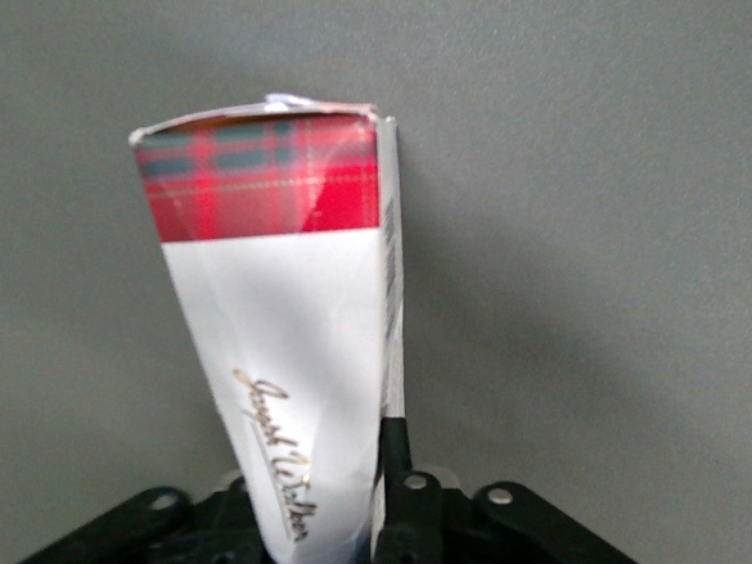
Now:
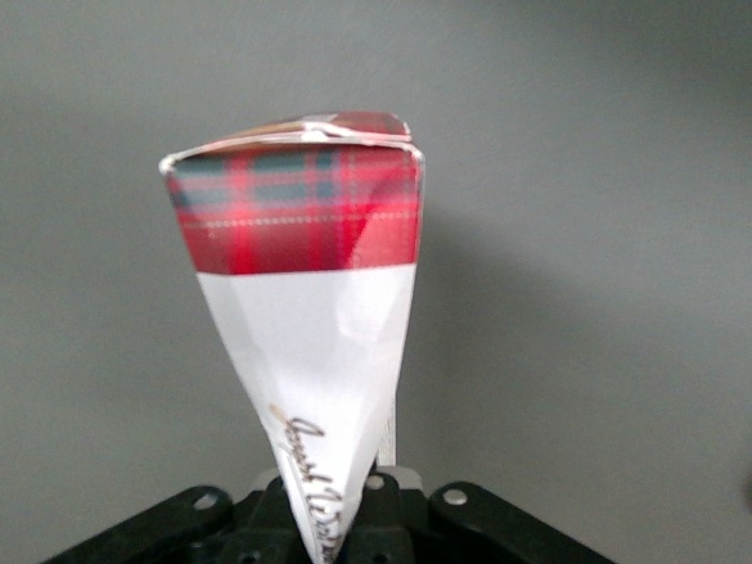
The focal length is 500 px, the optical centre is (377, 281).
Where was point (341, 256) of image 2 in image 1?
moved
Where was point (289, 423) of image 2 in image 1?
moved
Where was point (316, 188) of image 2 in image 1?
moved
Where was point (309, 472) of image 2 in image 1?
moved
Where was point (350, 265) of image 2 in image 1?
moved
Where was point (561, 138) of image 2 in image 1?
out of view
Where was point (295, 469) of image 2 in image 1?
moved
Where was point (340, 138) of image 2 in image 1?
moved
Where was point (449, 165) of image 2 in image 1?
out of view
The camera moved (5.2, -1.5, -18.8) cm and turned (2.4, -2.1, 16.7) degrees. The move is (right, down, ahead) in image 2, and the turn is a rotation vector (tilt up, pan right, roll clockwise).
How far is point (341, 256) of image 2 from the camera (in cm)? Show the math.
Same point in image 1: it moved, so can't triangulate
Depth ≈ 8.5 cm
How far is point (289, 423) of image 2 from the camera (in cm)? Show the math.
Same point in image 1: it moved, so can't triangulate
Depth ≈ 9.3 cm
